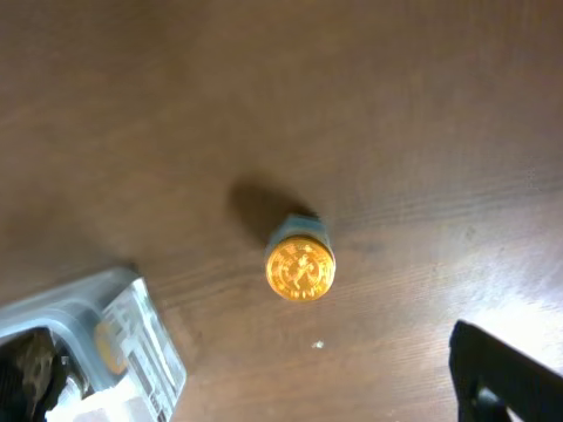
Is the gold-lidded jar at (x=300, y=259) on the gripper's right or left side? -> Right
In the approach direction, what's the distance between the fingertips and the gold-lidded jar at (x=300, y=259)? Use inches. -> 4.6 in
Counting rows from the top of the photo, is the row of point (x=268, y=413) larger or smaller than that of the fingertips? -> Larger
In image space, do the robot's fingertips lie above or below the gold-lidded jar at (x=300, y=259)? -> Below
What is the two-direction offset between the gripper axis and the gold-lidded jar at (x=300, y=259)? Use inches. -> Right: 1.4 in, then down: 1.8 in
